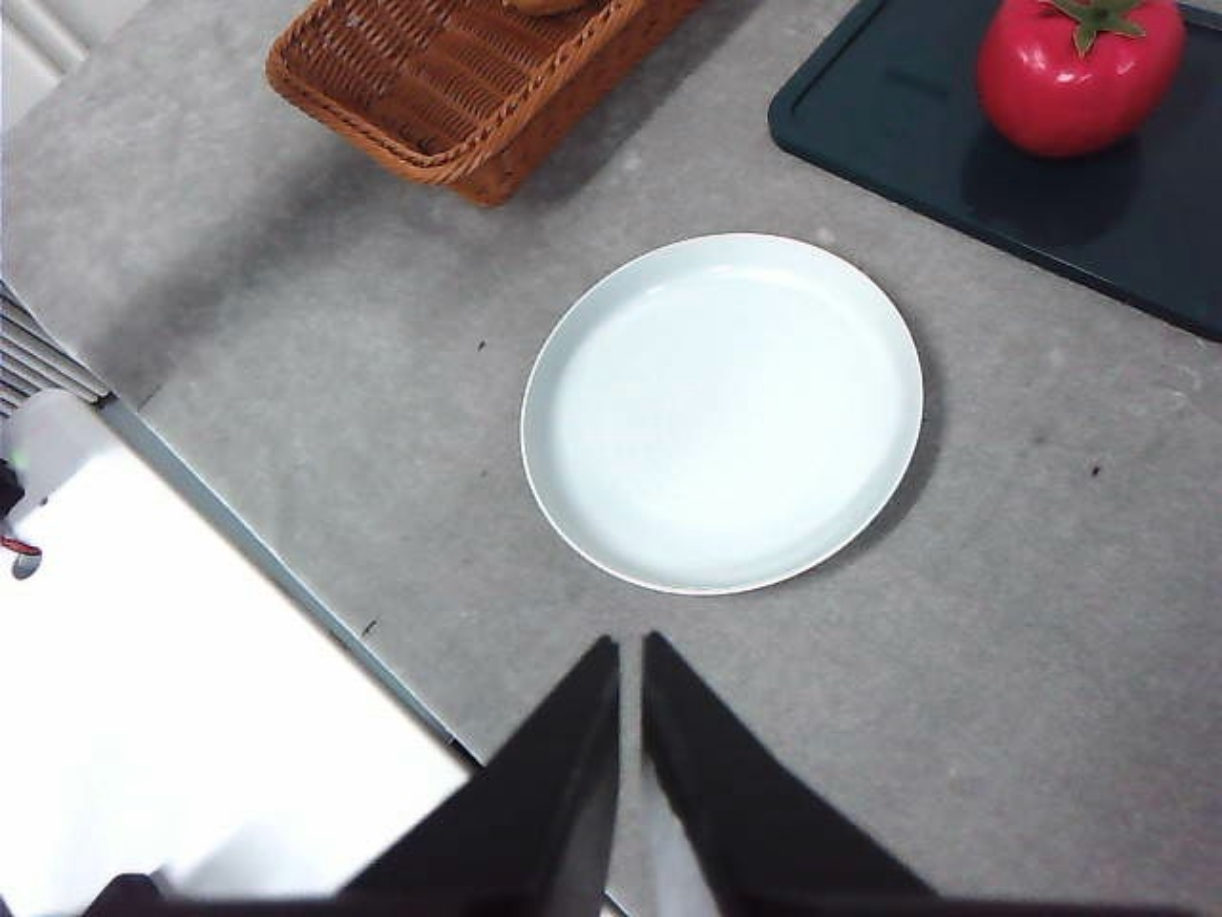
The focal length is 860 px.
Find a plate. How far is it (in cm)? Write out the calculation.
Location: (722, 402)
Endpoints: (522, 414), (921, 414)
Apparent span = 921 − 522 = 399 px
Real span ≈ 18.5 cm
Distance from the camera = focal length × real span / apparent span = 860 × 18.5 / 399 = 39.9 cm
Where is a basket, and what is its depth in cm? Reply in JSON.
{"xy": [461, 94], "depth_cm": 54.4}
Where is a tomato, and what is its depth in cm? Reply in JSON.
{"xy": [1072, 71], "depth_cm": 36.5}
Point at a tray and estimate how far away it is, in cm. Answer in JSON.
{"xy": [881, 109], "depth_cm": 45.5}
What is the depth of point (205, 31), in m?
0.661
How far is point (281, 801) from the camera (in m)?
0.388
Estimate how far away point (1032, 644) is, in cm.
33.5
